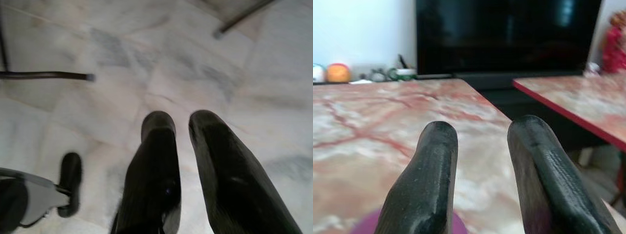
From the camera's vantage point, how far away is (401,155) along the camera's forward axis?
369 mm

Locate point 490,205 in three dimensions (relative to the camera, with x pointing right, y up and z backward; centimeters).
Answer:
(2.6, -10.4, -28.2)

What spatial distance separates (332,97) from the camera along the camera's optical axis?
585 mm

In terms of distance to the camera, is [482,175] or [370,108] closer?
[482,175]

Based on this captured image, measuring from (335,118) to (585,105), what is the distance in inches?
23.86

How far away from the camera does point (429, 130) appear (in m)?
0.09

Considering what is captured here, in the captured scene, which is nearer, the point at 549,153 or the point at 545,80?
the point at 549,153

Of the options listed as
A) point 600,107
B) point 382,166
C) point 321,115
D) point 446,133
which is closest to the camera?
point 446,133

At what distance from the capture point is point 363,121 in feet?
1.55

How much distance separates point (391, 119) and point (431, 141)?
0.43 m

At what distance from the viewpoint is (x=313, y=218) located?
252 millimetres

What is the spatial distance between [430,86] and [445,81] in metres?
0.08

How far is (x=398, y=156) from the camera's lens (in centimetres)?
36.5

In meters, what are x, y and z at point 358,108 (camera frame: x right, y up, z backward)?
(-0.243, 0.020, -0.531)

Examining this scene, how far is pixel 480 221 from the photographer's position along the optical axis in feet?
0.86

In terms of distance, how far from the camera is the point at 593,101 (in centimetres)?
69.1

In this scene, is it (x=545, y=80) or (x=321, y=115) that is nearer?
(x=321, y=115)

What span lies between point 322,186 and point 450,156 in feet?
0.96

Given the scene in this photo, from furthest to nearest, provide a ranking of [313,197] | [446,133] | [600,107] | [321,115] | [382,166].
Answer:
1. [600,107]
2. [321,115]
3. [382,166]
4. [313,197]
5. [446,133]

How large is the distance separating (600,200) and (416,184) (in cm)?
4.9

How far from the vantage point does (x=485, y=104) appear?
59.2cm

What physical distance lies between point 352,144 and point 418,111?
0.558 feet

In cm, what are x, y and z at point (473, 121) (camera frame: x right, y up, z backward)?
(0.9, -1.0, -49.5)
